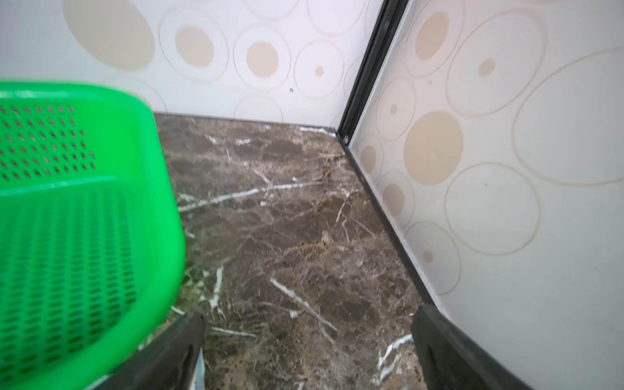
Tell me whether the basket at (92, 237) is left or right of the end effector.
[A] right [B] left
[B] left
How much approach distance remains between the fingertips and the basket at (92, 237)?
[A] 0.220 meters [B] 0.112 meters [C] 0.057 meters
[B] 0.112 meters
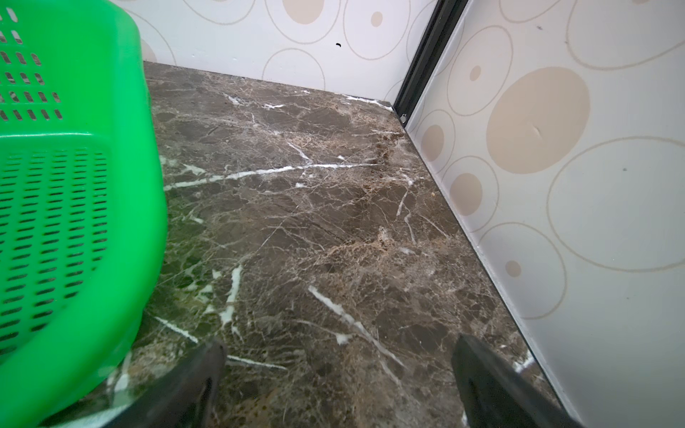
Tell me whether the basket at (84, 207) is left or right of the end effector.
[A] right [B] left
[B] left
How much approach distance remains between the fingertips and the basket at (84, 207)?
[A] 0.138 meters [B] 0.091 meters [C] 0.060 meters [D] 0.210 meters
[B] 0.091 meters
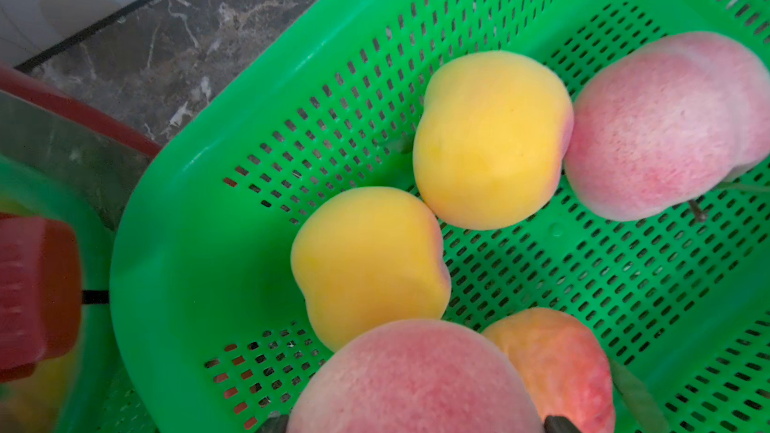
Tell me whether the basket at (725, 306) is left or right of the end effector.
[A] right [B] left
[A] right
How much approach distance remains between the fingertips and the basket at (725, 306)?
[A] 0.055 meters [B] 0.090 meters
[B] 0.090 meters
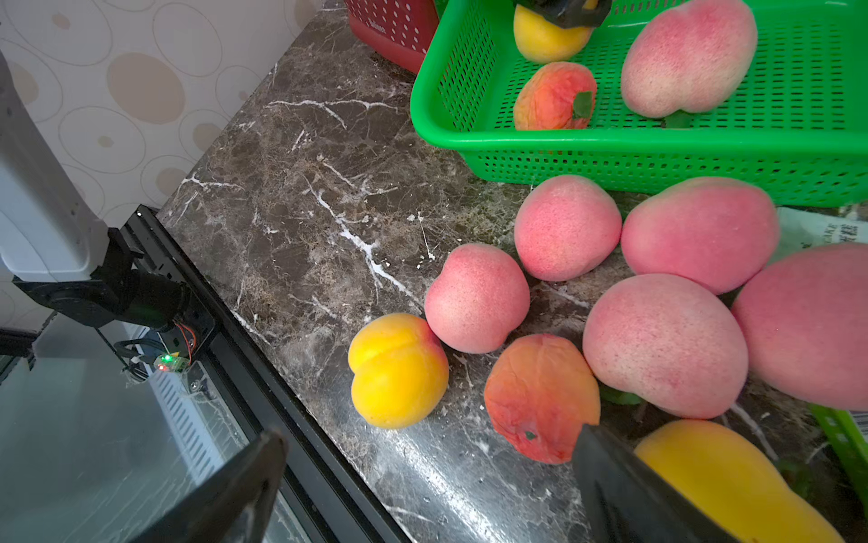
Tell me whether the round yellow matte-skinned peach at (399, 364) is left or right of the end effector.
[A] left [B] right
[A] left
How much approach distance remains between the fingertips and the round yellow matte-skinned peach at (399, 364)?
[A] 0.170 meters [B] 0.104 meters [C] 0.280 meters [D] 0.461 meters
[B] 0.104 meters
